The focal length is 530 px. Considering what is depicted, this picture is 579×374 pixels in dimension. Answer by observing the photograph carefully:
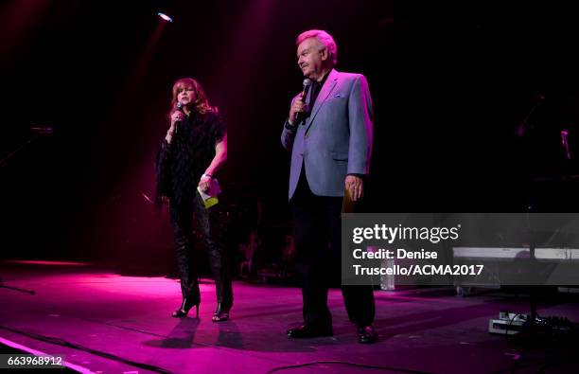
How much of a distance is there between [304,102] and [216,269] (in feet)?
4.10

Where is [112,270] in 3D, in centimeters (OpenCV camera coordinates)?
(-274, 129, 820)

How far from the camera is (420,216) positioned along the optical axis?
706 centimetres

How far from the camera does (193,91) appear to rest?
3.45 meters

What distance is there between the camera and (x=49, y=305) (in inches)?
146

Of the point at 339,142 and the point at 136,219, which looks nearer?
the point at 339,142

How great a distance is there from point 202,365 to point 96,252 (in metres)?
9.75

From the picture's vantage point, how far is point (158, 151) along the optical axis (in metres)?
3.47

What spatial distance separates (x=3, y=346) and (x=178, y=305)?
1.77 meters

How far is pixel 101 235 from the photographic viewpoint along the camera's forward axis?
36.3ft

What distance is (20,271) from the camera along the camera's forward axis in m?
7.15

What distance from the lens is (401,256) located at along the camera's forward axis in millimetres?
6766

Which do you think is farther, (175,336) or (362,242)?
(362,242)

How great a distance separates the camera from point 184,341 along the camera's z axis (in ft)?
7.96

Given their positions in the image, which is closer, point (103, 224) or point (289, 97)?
point (289, 97)

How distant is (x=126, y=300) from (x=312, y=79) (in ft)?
7.90

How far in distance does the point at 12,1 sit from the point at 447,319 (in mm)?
8117

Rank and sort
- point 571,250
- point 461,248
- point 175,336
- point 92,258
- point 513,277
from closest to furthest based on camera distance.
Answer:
point 175,336, point 513,277, point 571,250, point 461,248, point 92,258

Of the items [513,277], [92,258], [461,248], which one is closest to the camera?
[513,277]

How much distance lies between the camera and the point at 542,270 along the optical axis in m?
3.55

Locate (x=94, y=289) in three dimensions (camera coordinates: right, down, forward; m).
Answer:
(-1.85, 0.97, 5.02)

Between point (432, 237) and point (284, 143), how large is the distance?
173 inches

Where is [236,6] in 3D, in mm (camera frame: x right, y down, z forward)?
(-802, -2760, 8102)
